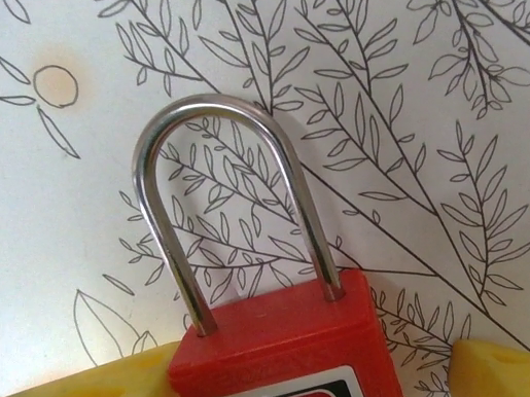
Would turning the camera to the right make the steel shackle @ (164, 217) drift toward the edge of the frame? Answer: yes
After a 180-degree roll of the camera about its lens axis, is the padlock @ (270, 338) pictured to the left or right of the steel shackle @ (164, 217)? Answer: left
